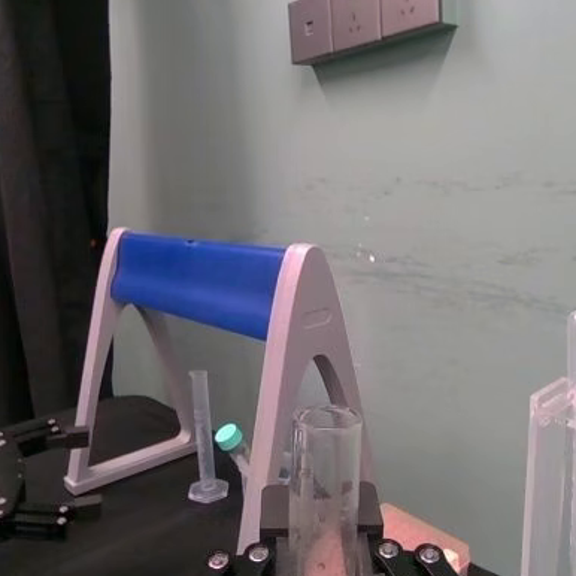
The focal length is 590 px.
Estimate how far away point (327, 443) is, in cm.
14.5
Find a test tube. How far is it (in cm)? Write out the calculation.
Location: (209, 488)
Edge pixels: (208, 387), (208, 503)
Size in pixels = 503 - 387 = 116 px
Actual size ~ 11.9 cm
Depth = focal length * actual size / size in pixels = 590 * 11.9 / 116 = 60.5 cm
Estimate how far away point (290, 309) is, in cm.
40.5
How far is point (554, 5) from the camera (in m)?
0.608
